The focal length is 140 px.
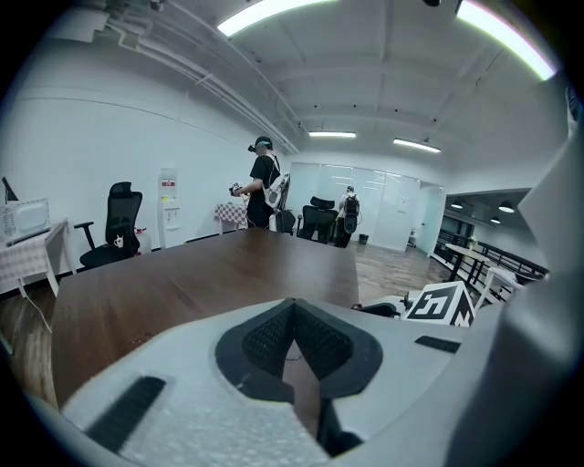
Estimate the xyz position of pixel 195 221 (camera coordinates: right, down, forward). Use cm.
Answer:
(-176.8, -17.5, 223.9)

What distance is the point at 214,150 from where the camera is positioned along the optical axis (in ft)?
7.377

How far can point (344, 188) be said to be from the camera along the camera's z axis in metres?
4.197

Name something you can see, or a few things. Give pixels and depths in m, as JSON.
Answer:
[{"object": "person", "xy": [266, 182], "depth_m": 1.301}]

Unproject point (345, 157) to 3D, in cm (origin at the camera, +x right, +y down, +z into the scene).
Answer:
(175.1, -241.1, 405.5)

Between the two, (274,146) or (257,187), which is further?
(274,146)

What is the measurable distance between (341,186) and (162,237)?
4647 mm

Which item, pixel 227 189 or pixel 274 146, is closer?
pixel 227 189

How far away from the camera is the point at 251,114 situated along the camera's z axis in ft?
7.535

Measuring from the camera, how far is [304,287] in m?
0.434

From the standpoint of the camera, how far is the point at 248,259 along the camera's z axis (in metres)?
0.563

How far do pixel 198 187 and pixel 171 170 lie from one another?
0.634 meters

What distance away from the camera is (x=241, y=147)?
2846 mm

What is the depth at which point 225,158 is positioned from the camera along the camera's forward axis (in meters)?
2.531

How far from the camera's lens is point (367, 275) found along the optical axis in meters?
2.074

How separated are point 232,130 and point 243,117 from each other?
54.4cm

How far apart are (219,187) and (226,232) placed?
985mm

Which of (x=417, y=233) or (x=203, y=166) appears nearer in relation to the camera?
(x=203, y=166)
